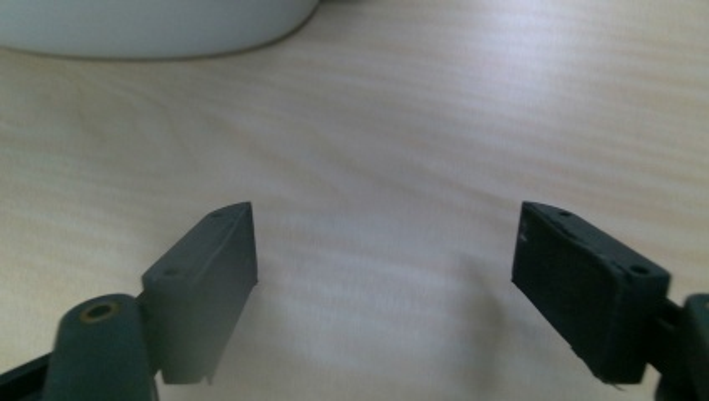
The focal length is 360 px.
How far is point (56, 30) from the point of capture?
145 millimetres

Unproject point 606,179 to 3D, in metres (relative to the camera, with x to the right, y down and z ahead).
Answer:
(0.099, -0.009, 0.141)

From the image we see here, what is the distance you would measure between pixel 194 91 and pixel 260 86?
2.7 centimetres

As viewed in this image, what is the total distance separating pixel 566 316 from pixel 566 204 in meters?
0.072

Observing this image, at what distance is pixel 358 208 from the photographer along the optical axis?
131 mm

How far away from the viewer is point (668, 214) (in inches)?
5.34

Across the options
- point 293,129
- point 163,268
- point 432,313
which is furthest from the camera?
point 293,129

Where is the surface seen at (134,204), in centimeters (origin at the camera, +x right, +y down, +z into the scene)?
(-7.7, 0.1, 12.8)

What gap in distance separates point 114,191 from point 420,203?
0.111 m

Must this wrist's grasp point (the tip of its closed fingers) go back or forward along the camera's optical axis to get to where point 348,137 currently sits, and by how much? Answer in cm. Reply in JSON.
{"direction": "forward", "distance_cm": 3.2}

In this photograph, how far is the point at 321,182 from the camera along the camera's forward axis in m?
0.135

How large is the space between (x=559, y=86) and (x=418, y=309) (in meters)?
0.121

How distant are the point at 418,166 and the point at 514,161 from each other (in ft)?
0.126

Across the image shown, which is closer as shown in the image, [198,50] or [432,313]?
[432,313]

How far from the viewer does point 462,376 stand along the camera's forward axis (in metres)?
0.108

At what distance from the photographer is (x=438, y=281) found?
12.0cm

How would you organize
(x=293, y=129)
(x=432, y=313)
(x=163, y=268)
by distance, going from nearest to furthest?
1. (x=163, y=268)
2. (x=432, y=313)
3. (x=293, y=129)

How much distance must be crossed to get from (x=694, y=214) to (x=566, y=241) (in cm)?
10.2

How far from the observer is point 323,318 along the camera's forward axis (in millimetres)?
114

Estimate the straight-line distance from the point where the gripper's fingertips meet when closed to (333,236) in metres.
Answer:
0.021

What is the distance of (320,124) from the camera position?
0.147 m

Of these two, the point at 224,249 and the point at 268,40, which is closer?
the point at 224,249

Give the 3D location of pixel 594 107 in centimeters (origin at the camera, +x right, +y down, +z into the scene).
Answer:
(10.5, -4.1, 15.7)

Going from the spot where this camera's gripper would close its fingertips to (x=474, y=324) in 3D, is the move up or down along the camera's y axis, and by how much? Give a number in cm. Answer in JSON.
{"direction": "down", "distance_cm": 3.1}

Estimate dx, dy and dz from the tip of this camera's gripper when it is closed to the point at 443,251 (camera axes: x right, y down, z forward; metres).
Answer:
(0.022, 0.009, 0.013)

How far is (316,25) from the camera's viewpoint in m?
0.172

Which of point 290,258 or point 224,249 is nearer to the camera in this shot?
point 224,249
